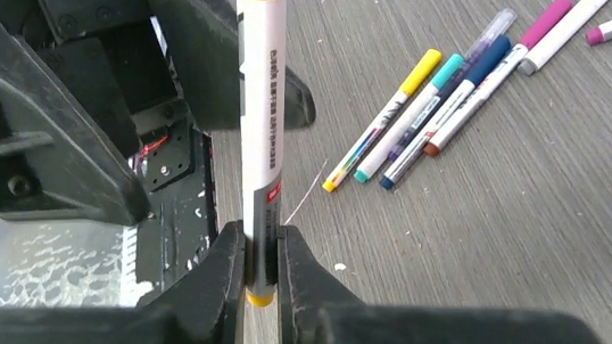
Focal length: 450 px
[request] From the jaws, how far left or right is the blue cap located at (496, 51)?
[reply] Right: 6.6 inches
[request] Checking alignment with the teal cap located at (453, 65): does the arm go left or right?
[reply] Right
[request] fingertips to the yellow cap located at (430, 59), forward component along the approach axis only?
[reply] 8.6 inches
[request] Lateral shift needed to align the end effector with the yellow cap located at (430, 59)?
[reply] Right: 5.1 inches
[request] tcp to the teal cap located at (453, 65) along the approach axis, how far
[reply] 8.0 inches
